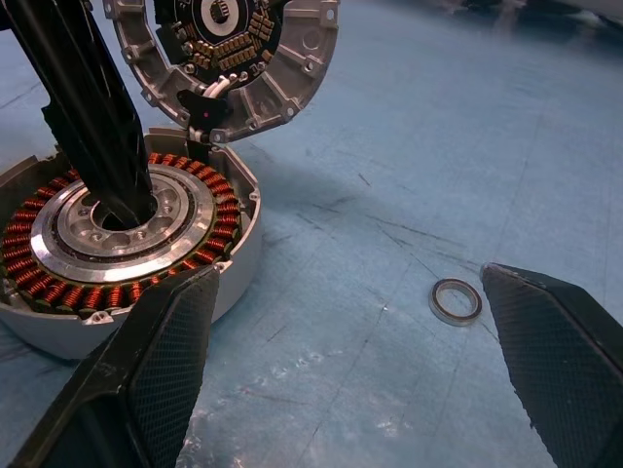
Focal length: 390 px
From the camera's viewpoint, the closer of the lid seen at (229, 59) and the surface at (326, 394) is the surface at (326, 394).
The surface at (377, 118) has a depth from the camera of 257 millimeters.
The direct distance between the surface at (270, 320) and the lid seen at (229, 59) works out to 102 millimeters.
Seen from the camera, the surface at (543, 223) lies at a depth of 201 millimeters.
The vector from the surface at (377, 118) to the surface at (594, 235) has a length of 141 millimeters.
